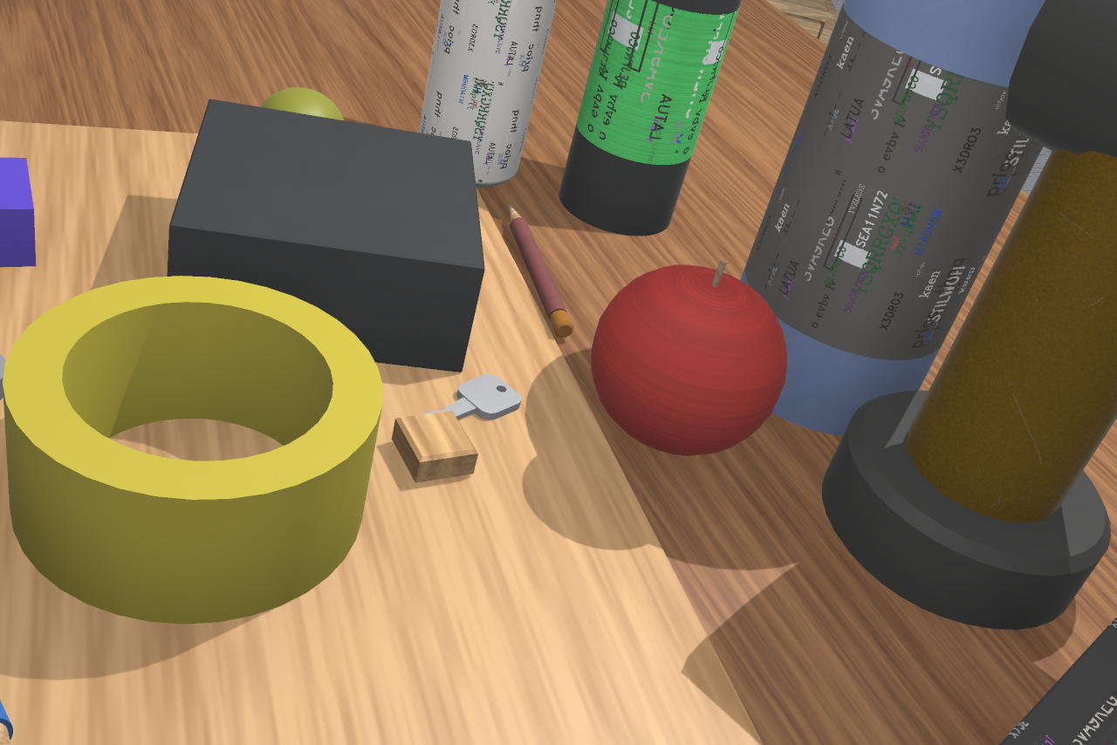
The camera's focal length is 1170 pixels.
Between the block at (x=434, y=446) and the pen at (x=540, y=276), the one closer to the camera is the block.
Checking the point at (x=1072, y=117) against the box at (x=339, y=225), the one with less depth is the point at (x=1072, y=117).
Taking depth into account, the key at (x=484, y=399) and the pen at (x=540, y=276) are 3.6 in apart.
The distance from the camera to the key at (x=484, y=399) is 17.3 in.
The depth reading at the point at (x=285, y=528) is 12.7 in.
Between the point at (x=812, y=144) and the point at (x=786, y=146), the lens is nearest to the point at (x=812, y=144).
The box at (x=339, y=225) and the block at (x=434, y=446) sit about 3.6 in from each other.
